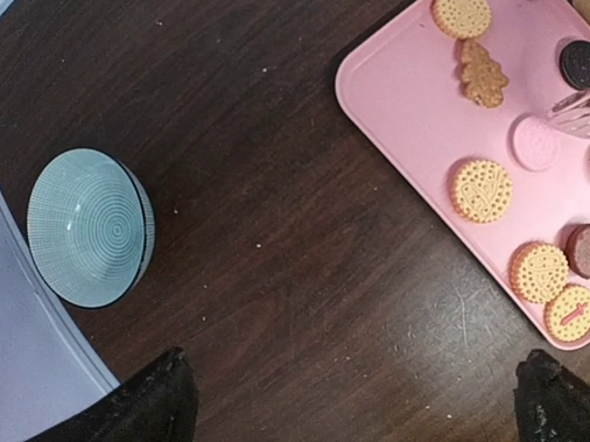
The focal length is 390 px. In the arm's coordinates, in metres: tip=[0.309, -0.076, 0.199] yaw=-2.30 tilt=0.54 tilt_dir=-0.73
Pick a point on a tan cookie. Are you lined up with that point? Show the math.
Tan cookie: at (483, 184)
Spot straight below the gripper: (355, 276)
Gap right in the image ~ 0.092 m
Gap up in the image ~ 0.066 m
Image right, in the arm's axes = (cos(yaw), sin(yaw)) = (cos(-2.30), sin(-2.30)) = (-0.666, -0.746)
Image up, in the arm's axes = (-sin(yaw), cos(yaw)) = (0.746, -0.666)
Move = gap right * image right + gap up * image up = 0.092 * (-0.666, -0.746) + 0.066 * (0.746, -0.666) = (-0.012, -0.113) m
Goal = tip + move = (0.309, -0.076) + (-0.012, -0.113) = (0.297, -0.189) m
Distance to move = sqrt((-0.012)**2 + (-0.113)**2) = 0.114 m
Lined up (within 0.02 m)? 0.114 >= 0.02, so no
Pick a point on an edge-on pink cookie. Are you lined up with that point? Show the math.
Edge-on pink cookie: at (534, 139)
Spot straight below the gripper: (355, 276)
Gap right in the image ~ 0.142 m
Gap up in the image ~ 0.103 m
Image right, in the arm's axes = (cos(yaw), sin(yaw)) = (cos(-2.30), sin(-2.30)) = (-0.666, -0.746)
Image up, in the arm's axes = (-sin(yaw), cos(yaw)) = (0.746, -0.666)
Move = gap right * image right + gap up * image up = 0.142 * (-0.666, -0.746) + 0.103 * (0.746, -0.666) = (-0.018, -0.175) m
Goal = tip + move = (0.309, -0.076) + (-0.018, -0.175) = (0.291, -0.251) m
Distance to move = sqrt((-0.018)**2 + (-0.175)**2) = 0.176 m
Lined up (within 0.02 m)? 0.176 >= 0.02, so no
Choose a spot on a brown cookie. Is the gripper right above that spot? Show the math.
Brown cookie: at (589, 250)
Spot straight below the gripper: (355, 276)
Gap right in the image ~ 0.185 m
Gap up in the image ~ 0.014 m
Image right, in the arm's axes = (cos(yaw), sin(yaw)) = (cos(-2.30), sin(-2.30)) = (-0.666, -0.746)
Image up, in the arm's axes = (-sin(yaw), cos(yaw)) = (0.746, -0.666)
Move = gap right * image right + gap up * image up = 0.185 * (-0.666, -0.746) + 0.014 * (0.746, -0.666) = (-0.113, -0.147) m
Goal = tip + move = (0.309, -0.076) + (-0.113, -0.147) = (0.196, -0.223) m
Distance to move = sqrt((-0.113)**2 + (-0.147)**2) = 0.185 m
Lined up (within 0.02 m)? 0.185 >= 0.02, so no
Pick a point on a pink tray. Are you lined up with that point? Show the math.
Pink tray: at (397, 83)
Spot straight below the gripper: (355, 276)
Gap right in the image ~ 0.031 m
Gap up in the image ~ 0.144 m
Image right, in the arm's axes = (cos(yaw), sin(yaw)) = (cos(-2.30), sin(-2.30)) = (-0.666, -0.746)
Image up, in the arm's axes = (-sin(yaw), cos(yaw)) = (0.746, -0.666)
Move = gap right * image right + gap up * image up = 0.031 * (-0.666, -0.746) + 0.144 * (0.746, -0.666) = (0.087, -0.119) m
Goal = tip + move = (0.309, -0.076) + (0.087, -0.119) = (0.396, -0.195) m
Distance to move = sqrt(0.087**2 + (-0.119)**2) = 0.147 m
Lined up (within 0.02 m)? 0.147 >= 0.02, so no
